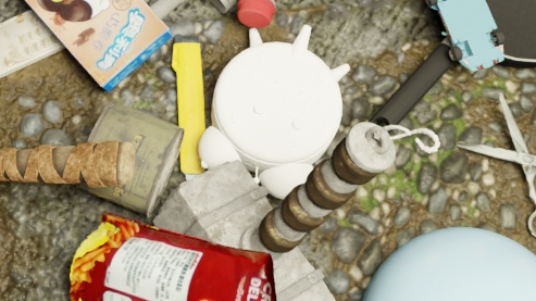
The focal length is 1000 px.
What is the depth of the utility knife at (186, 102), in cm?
99.5
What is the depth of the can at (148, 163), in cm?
93.2
